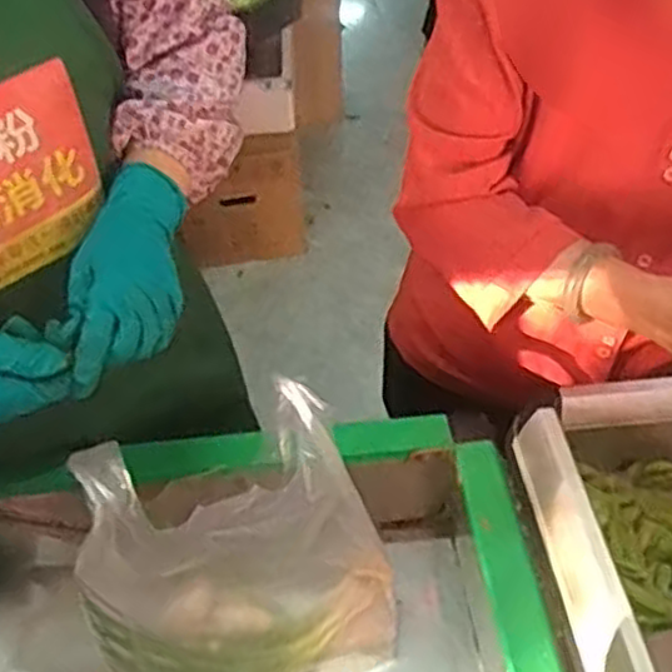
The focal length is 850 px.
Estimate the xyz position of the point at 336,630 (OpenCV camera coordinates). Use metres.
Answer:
(0.000, 0.260, 0.771)

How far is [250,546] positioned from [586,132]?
1.474 feet

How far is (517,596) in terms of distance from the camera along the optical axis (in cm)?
68.4

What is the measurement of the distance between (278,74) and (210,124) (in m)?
1.316

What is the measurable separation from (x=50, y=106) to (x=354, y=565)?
0.451m

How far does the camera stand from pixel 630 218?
75.4cm

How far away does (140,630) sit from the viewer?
28.07 inches

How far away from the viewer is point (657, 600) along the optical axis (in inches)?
27.04

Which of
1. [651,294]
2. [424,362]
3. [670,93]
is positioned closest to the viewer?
[651,294]

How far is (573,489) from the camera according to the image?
2.280ft

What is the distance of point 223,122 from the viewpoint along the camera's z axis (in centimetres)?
73.9

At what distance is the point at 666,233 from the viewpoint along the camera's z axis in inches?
29.86

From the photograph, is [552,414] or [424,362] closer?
[552,414]

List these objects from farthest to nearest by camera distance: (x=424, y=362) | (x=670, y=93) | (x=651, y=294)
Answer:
1. (x=424, y=362)
2. (x=670, y=93)
3. (x=651, y=294)

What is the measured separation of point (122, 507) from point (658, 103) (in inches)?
21.34

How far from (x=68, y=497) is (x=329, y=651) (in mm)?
282

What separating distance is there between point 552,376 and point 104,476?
47.3 cm

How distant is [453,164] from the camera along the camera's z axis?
70.7 cm

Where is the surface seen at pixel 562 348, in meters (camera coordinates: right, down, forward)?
(0.224, 0.012, 0.848)

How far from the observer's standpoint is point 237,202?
2132mm

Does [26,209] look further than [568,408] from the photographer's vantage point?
No

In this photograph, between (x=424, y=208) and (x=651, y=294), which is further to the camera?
(x=424, y=208)

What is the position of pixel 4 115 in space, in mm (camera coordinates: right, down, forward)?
(-237, -157, 597)
